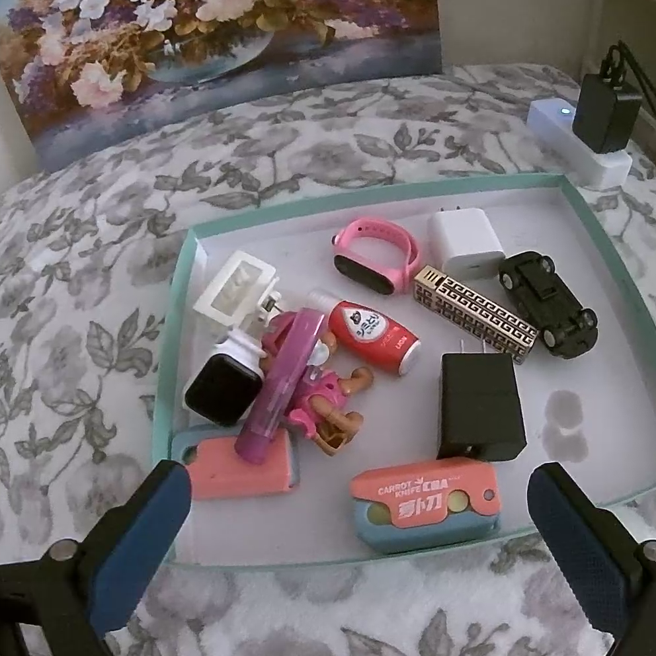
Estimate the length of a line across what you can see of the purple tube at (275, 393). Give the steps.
Physical size: about 8.2 cm
Endpoints: (245, 460), (313, 309)
Size in pixels = sqrt((313 - 245)^2 + (460 - 309)^2) = 166 px
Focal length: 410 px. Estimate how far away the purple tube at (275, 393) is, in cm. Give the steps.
Distance = focal length * physical size / size in pixels = 410 * 8.2 / 166 = 20.3 cm
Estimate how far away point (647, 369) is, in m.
0.208
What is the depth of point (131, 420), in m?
0.240
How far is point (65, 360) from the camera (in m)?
0.272
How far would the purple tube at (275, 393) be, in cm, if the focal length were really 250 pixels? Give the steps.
Distance = focal length * physical size / size in pixels = 250 * 8.2 / 166 = 12.3 cm
